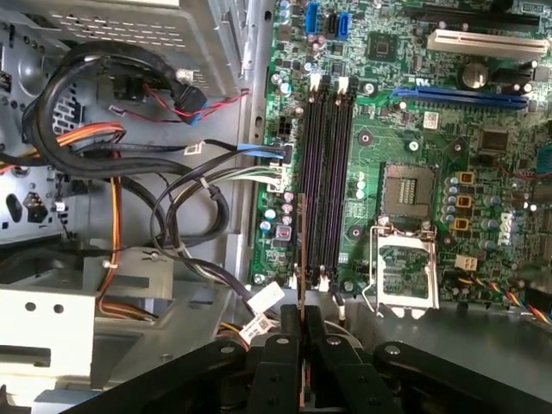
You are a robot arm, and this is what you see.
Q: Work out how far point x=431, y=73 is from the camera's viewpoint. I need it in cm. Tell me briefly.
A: Approximately 26.7cm.
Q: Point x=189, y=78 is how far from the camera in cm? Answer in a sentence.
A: It's roughly 20.7cm from the lens.
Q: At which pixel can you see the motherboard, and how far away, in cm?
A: x=415, y=172, 26.9cm
